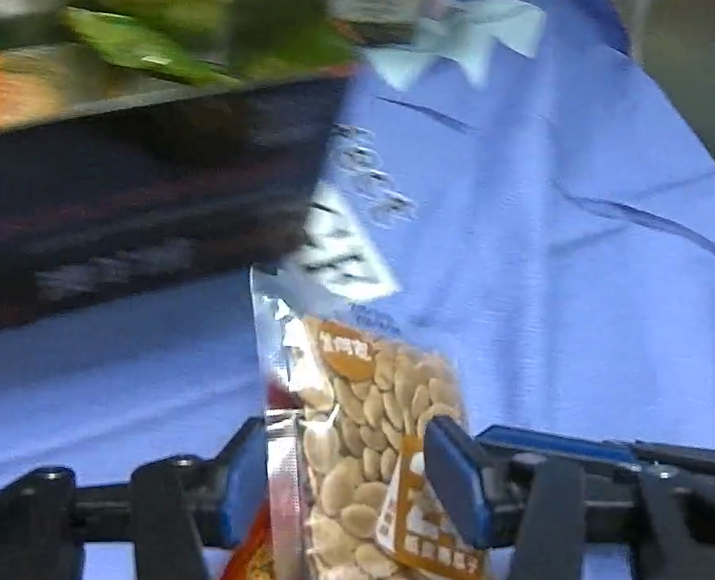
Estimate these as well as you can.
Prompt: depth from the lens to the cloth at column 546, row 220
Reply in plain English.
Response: The camera is 0.272 meters from the cloth at column 546, row 220.

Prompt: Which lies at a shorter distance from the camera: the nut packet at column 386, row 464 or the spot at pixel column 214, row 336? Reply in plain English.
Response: Should be the nut packet at column 386, row 464.

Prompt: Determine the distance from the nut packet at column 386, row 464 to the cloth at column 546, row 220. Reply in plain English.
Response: Roughly 0.166 meters.

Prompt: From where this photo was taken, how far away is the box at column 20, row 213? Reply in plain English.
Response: Roughly 0.148 meters from the viewpoint.

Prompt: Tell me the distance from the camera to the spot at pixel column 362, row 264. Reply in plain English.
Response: Around 0.234 meters.

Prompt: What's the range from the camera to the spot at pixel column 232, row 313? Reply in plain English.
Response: About 0.207 meters from the camera.

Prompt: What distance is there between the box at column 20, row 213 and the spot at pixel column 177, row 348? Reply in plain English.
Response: Just about 0.070 meters.

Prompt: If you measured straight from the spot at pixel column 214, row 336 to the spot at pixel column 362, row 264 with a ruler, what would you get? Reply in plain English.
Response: Somewhere around 0.066 meters.

